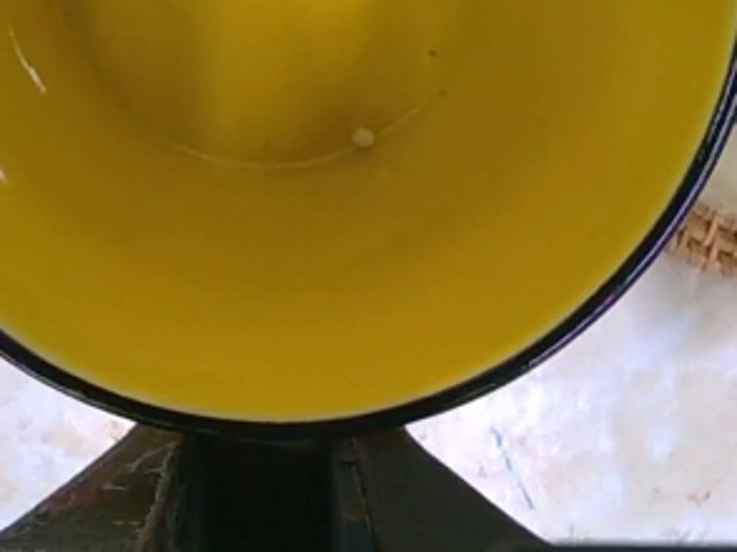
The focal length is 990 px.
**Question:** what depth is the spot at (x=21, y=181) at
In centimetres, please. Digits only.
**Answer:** 10.3

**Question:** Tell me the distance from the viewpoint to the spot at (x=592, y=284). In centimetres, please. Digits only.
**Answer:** 9.7

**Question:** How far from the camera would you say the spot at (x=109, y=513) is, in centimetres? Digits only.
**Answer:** 8.4

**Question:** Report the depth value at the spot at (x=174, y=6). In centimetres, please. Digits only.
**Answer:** 12.4

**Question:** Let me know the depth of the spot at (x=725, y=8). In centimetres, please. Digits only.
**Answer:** 9.3

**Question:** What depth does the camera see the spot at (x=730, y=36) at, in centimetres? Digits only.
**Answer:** 9.3

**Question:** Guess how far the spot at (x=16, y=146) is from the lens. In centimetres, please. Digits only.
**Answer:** 10.6

